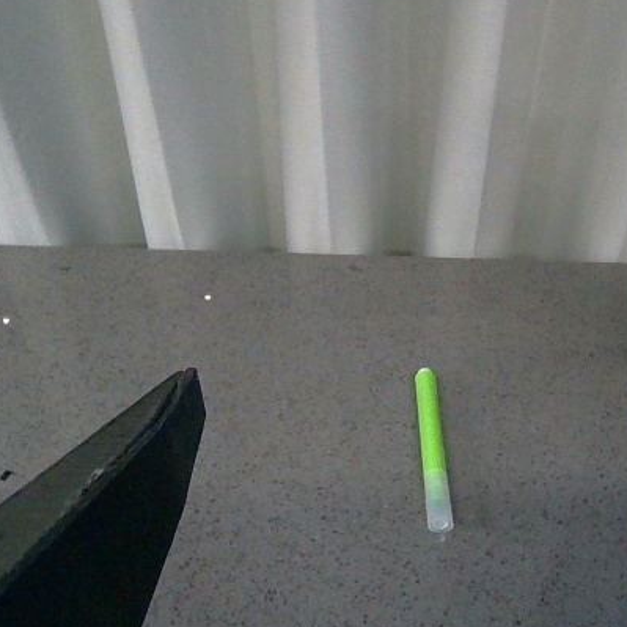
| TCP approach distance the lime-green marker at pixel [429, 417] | 25.5 cm |
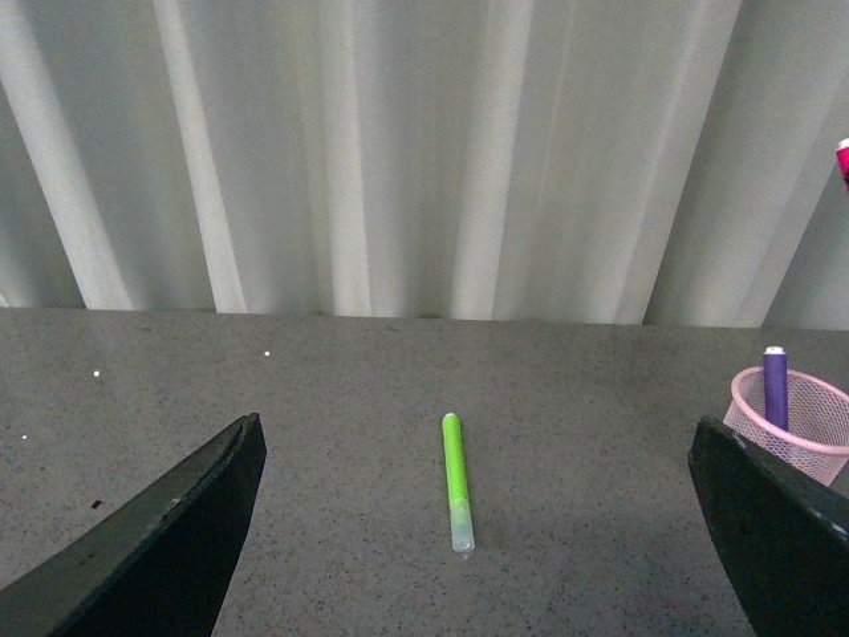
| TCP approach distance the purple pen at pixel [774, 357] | 26.4 cm |
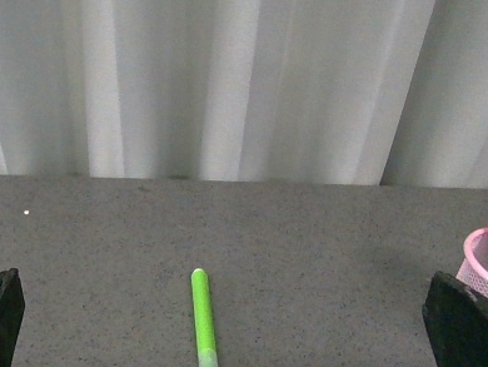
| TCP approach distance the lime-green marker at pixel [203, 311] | 25.2 cm |
